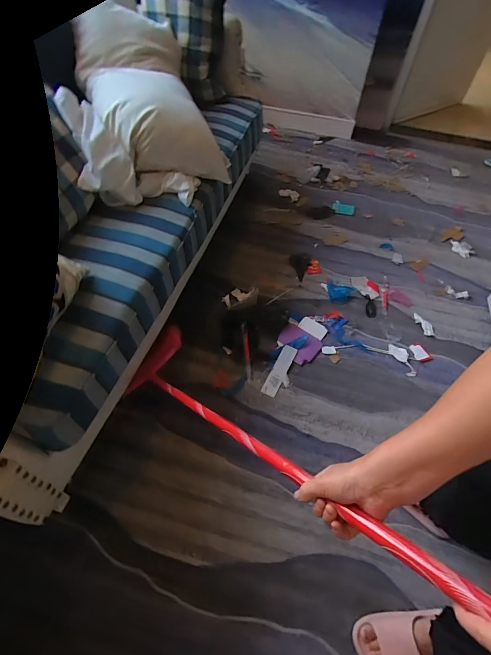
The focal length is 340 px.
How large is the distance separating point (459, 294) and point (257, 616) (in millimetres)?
1305

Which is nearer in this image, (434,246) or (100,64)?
(100,64)

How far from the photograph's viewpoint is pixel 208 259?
4.651 feet

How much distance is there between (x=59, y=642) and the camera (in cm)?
76.0

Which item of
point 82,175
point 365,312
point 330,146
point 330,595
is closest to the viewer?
point 330,595

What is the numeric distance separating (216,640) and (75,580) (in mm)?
359

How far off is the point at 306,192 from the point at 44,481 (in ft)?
5.47

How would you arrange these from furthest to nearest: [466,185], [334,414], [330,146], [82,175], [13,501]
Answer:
[330,146], [466,185], [334,414], [82,175], [13,501]

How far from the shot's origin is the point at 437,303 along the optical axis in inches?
53.81

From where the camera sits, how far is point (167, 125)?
988 millimetres

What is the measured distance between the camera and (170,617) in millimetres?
780

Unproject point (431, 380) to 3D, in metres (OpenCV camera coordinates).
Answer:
(0.620, 0.178, 1.151)

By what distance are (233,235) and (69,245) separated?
2.604 feet

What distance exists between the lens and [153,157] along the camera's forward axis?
1056mm

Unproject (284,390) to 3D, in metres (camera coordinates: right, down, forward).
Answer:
(0.126, 0.204, 1.114)

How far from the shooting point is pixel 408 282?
142.2cm

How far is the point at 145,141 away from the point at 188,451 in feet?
2.99

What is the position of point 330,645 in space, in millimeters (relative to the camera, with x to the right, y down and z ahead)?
(185, 696, 754)

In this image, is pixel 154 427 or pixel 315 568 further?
pixel 154 427

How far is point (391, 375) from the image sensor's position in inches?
45.51

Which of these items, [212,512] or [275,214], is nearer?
[212,512]

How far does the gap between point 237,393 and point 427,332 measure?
2.412 feet

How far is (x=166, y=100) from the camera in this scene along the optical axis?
120.0 centimetres
